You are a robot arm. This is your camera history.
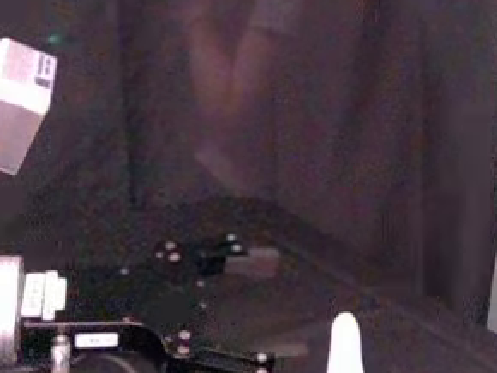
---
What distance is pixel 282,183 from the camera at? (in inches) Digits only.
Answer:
35.8
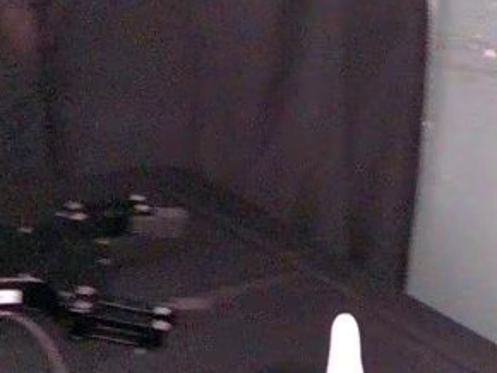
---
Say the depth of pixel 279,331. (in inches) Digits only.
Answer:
21.5
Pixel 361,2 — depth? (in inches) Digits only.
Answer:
34.1
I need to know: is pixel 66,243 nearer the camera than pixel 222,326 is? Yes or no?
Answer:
yes
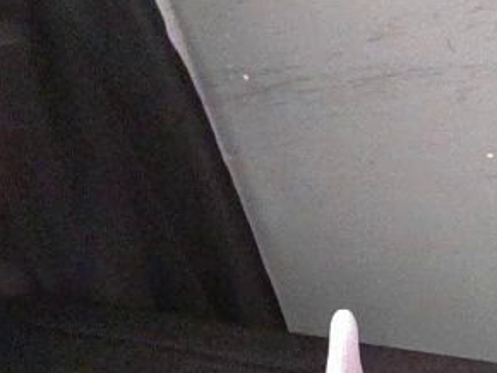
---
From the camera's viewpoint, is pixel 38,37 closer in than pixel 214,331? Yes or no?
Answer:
no
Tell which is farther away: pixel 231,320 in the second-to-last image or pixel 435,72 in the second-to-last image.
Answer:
pixel 435,72 in the second-to-last image
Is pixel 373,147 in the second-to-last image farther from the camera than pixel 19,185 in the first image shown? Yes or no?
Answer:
yes
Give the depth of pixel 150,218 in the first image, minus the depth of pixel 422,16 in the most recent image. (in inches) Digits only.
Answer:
5.1
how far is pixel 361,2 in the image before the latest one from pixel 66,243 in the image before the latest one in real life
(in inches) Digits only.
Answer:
23.5
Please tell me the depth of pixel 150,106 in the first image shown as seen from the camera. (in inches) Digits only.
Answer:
32.5
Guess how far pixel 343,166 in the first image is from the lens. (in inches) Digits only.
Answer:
35.7
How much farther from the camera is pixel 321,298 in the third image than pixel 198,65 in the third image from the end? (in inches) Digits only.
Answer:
7.3
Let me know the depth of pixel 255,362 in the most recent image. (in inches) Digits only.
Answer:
22.2
